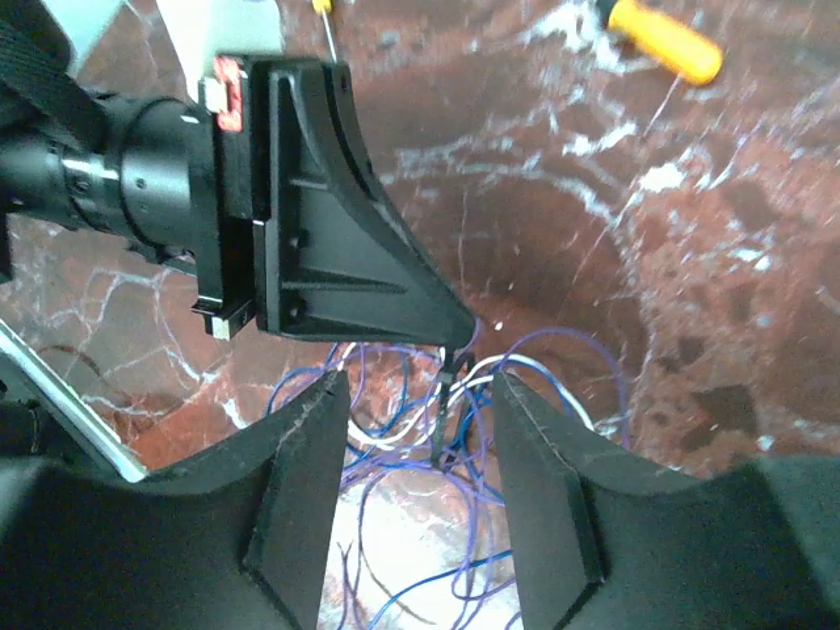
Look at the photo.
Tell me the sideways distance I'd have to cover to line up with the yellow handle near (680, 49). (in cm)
15.1 cm to the right
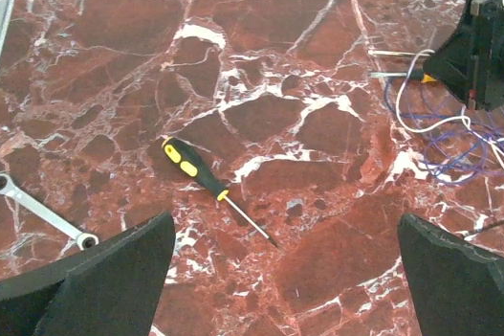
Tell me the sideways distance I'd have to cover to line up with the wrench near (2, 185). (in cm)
29.1 cm to the left
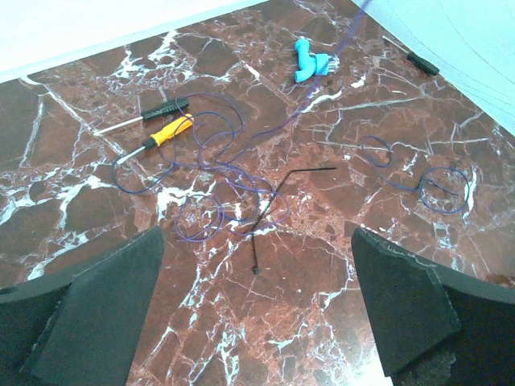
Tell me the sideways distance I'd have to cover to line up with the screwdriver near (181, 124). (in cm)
10.6 cm to the left
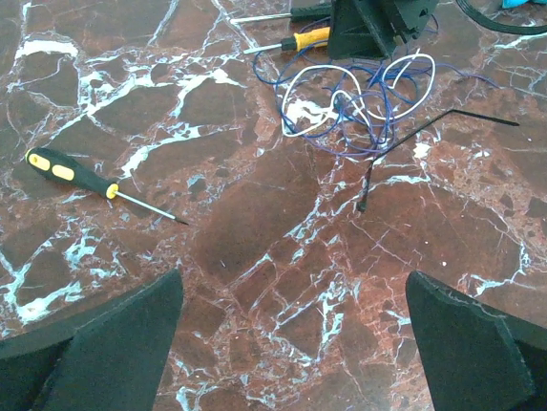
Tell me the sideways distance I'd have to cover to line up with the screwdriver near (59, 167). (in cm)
20.2 cm to the left
